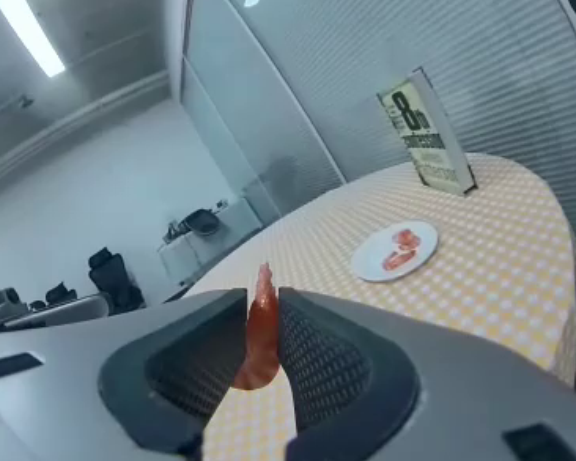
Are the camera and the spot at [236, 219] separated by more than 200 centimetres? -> yes
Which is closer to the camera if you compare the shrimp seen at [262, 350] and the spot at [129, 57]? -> shrimp seen at [262, 350]
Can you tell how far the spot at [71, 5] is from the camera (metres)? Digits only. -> 1.086
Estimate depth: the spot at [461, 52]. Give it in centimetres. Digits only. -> 47.3
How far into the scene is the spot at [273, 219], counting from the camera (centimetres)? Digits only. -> 253.8
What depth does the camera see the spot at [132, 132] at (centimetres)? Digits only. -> 263.4
